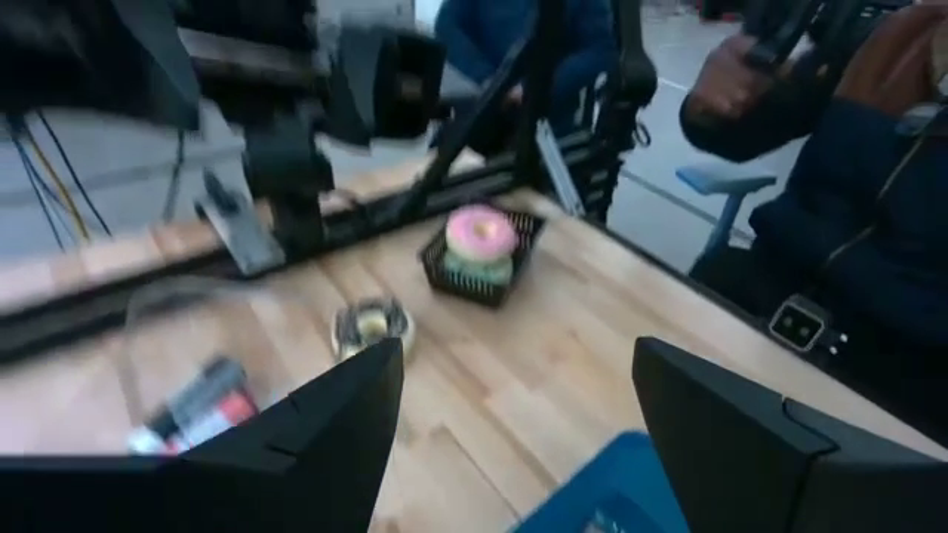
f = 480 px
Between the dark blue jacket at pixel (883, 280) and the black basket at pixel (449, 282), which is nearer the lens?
the black basket
